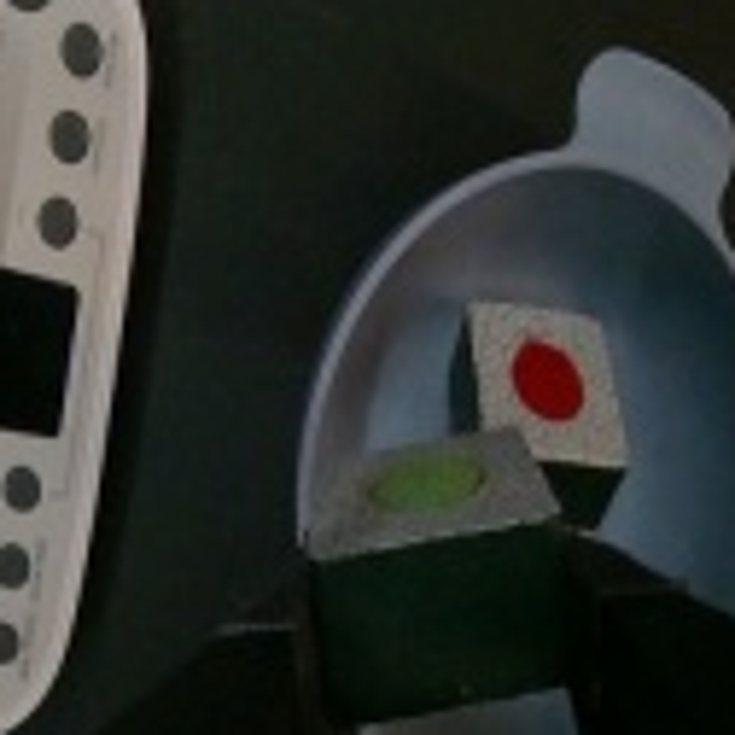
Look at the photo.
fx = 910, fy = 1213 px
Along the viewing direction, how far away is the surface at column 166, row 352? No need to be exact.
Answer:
Roughly 0.24 m.
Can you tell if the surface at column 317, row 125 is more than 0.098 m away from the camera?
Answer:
Yes.
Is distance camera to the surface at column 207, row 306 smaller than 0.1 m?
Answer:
No.
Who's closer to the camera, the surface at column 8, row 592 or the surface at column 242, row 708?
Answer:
The surface at column 242, row 708.
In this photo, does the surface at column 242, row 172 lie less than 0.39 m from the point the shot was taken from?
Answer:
Yes.
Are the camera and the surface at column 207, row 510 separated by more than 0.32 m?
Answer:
No.
